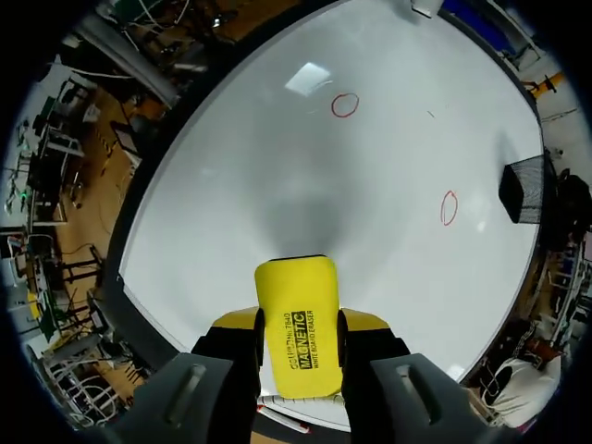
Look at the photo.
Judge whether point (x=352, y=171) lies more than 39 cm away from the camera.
Nope.
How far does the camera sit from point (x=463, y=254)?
Approximately 17.4 cm.
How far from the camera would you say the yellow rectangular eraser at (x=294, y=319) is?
Approximately 9.8 cm.
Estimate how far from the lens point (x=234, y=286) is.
Approximately 18.9 cm.
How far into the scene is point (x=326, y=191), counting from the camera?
Approximately 18.2 cm.
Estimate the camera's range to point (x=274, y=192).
Approximately 18.5 cm.
